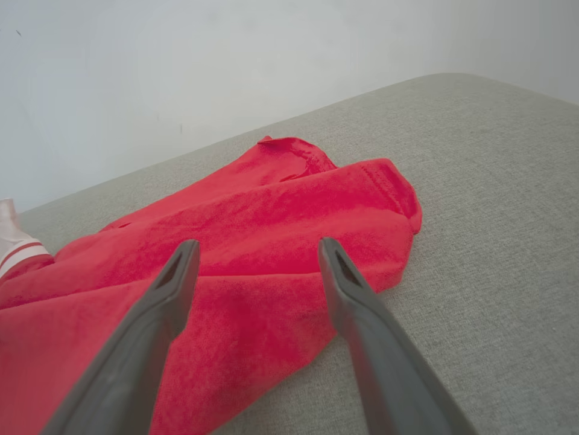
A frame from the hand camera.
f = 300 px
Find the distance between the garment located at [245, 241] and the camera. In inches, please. 7.6 inches
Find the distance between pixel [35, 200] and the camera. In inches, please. 25.3 inches
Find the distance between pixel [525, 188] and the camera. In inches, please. 8.8 inches
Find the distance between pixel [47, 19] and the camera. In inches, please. 19.2 inches
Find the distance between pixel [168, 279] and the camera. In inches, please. 3.5 inches
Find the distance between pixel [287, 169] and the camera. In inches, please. 11.5 inches
